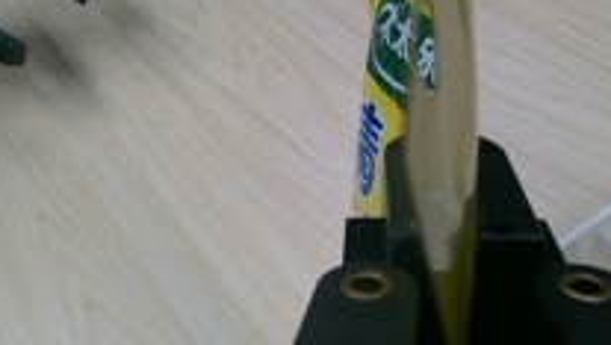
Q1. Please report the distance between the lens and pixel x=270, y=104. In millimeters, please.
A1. 449

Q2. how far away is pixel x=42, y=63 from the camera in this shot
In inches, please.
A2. 21.4

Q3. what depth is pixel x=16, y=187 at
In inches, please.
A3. 18.3

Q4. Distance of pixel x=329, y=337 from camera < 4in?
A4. Yep

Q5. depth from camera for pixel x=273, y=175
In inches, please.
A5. 16.2

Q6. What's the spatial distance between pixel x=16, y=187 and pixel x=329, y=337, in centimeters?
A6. 44.8

